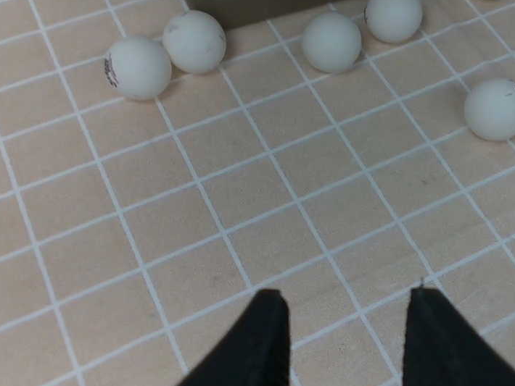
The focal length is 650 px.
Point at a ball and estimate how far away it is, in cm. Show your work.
Location: (497, 100)
Edges: (496, 78), (496, 141)
Span in pixels = 141 - 78 = 63 px
Physical span ≈ 3.9 cm
Depth = focal length × physical span / span in pixels = 650 × 3.9 / 63 = 40.2 cm
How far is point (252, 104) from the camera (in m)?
0.429
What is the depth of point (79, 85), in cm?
42.8
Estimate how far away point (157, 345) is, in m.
0.343
